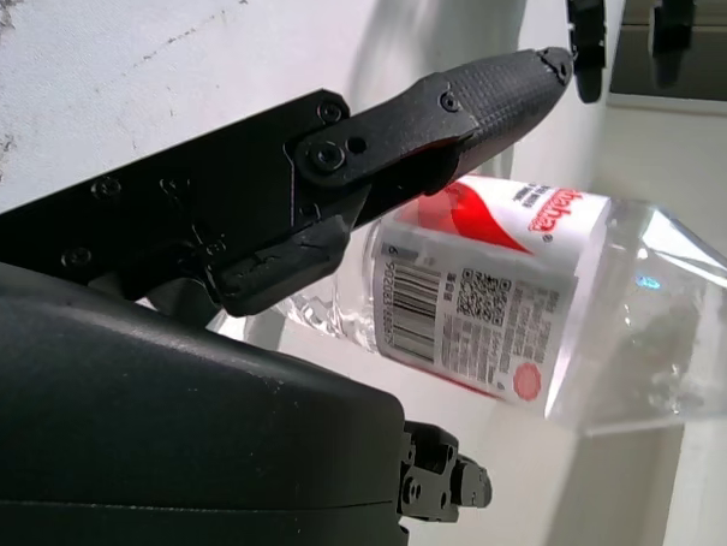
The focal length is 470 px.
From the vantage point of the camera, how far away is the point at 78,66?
0.338ft

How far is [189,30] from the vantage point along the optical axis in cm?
12.5

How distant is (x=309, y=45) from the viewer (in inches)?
6.47

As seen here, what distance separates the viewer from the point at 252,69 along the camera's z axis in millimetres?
145

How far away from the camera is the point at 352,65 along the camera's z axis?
7.38 inches

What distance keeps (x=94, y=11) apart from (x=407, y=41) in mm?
149

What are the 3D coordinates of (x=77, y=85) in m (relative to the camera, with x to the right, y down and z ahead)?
(-0.063, -0.041, 0.104)

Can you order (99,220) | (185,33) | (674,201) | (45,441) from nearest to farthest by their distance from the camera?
(45,441) → (99,220) → (185,33) → (674,201)

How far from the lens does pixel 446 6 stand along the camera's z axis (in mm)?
241

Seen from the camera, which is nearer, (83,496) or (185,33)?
(83,496)

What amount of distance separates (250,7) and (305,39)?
0.027 m

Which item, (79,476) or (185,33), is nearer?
(79,476)

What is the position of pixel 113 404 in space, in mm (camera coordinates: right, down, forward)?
(-27, 14, 51)

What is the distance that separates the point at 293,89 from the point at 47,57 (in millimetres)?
79

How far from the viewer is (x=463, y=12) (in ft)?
0.849

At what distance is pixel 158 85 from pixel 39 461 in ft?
0.331

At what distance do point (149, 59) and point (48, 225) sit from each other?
7.0 centimetres

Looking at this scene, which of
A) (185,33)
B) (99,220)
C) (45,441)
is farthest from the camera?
(185,33)

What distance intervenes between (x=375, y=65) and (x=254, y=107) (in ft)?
0.244

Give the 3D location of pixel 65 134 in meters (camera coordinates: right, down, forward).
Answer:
(-0.065, -0.030, 0.104)

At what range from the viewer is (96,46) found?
0.105m

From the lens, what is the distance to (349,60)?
185 millimetres
